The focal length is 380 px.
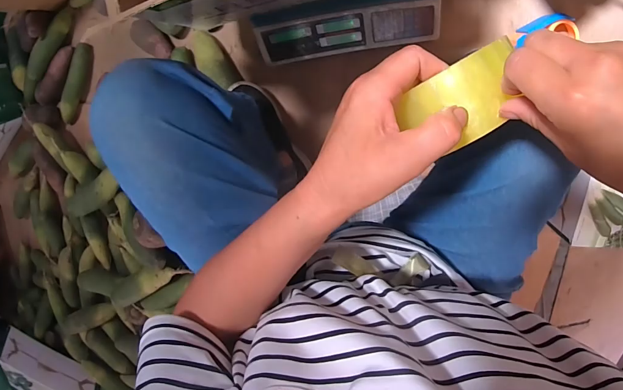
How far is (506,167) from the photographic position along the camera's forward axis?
0.965 ft

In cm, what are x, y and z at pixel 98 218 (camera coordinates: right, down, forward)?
(-53.1, 7.0, 82.1)

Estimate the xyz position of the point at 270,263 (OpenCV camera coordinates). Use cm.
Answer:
(-3.0, 4.7, 26.2)

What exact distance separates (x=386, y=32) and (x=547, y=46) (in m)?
0.52

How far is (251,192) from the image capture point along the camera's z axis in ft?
1.38

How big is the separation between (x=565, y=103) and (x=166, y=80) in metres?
0.36

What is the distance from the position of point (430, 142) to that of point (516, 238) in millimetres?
215

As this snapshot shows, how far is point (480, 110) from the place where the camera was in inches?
8.23

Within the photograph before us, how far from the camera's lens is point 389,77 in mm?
207

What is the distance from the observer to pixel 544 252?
0.78 m

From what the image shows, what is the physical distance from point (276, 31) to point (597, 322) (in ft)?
3.77

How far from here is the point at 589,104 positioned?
12.4 centimetres

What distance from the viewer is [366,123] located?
0.21 m

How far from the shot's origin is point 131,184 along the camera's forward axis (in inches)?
13.96

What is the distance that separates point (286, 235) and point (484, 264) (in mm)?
243

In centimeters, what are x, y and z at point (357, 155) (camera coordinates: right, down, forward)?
(2.5, -2.2, 20.8)

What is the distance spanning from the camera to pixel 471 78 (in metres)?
0.20
